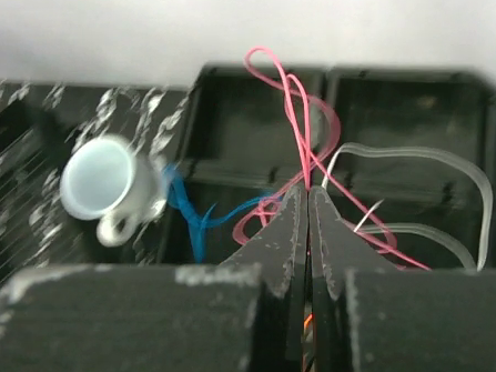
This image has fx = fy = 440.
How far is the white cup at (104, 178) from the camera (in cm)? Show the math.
Actual size ≈ 11.2 cm
Edge pixels: (76, 152), (149, 220)
Size in the image = √((149 − 76)² + (220 − 152)²) = 100 px
Distance from the camera = focal length × actual size / size in the image = 440 × 11.2 / 100 = 49.3 cm
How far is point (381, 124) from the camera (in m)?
0.489
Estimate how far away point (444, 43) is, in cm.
38.6
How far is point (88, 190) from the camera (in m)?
0.458
